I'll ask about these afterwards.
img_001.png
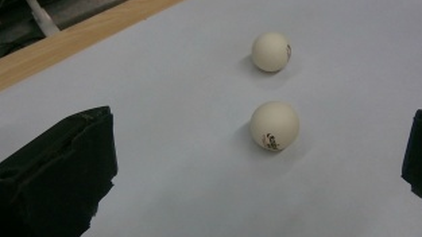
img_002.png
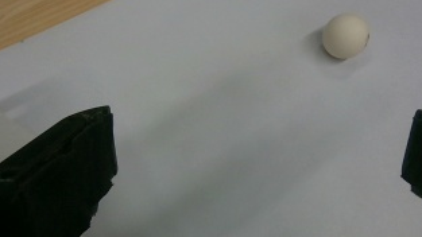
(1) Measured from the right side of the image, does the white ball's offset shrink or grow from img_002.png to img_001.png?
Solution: Grow
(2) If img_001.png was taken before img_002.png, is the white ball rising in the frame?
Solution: Yes
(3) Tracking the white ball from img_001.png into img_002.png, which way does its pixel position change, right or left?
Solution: Right
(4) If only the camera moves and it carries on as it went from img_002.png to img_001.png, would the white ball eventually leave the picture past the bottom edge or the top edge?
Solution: The bottom edge
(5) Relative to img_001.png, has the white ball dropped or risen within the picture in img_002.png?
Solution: Risen
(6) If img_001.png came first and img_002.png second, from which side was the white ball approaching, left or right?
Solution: Left
